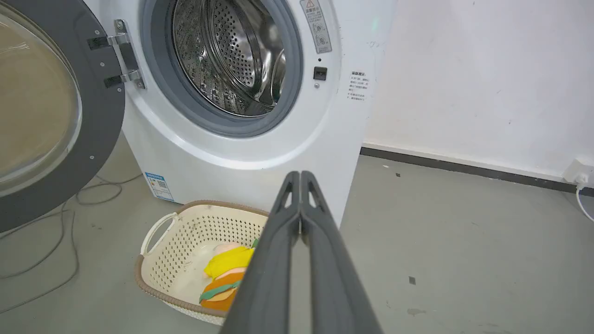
real distance the spot at (491,300) to the spot at (474,138) ... 57 centimeters
the spot at (50,112) camera depth ... 38 centimeters
dist the spot at (351,88) to the spot at (394,140) ... 65 centimeters
the spot at (467,37) z-depth ... 68 centimeters
point-to-point distance the spot at (498,212)–the spot at (467,37) ... 60 centimeters
the spot at (351,88) camera range ... 38 centimeters
